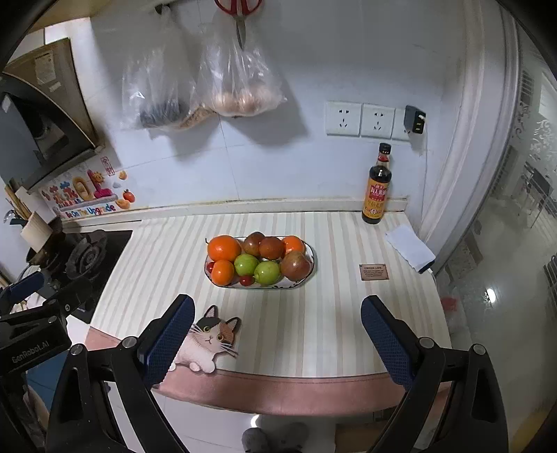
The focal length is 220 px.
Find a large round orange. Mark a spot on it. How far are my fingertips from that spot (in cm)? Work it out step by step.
Where the fingertips would meet: at (278, 296), depth: about 12.9 cm
Large round orange: at (223, 247), depth: about 50.3 cm
Ahead = object depth - fingertip depth = 50.3 - 12.9 = 37.4 cm
Right of the fingertips: about -12.9 cm
Down from the fingertips: about -1.1 cm
Distance = sqrt(ahead^2 + right^2 + down^2) = sqrt(37.4^2 + (-12.9)^2 + (-1.1)^2) = 39.6 cm
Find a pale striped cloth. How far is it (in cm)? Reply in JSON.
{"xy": [306, 331], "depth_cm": 42.0}
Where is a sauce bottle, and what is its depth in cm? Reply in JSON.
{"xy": [379, 173], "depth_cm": 49.2}
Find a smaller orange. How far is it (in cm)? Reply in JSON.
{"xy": [292, 243], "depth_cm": 51.1}
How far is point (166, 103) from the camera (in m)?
0.344
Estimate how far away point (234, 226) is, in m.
0.655
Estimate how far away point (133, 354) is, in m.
0.062
